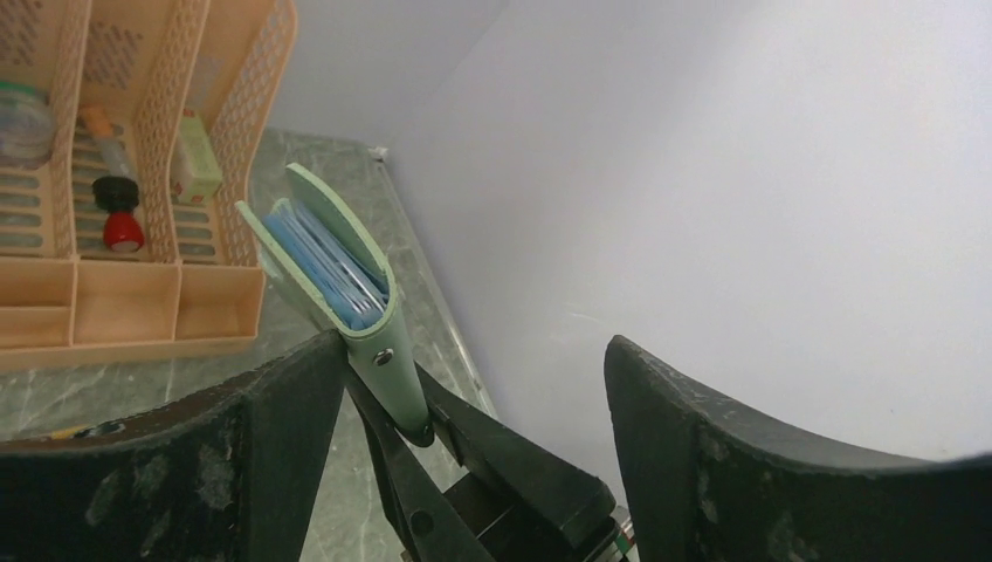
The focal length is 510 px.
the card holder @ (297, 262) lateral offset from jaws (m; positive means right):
-0.052
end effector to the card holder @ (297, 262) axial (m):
0.017
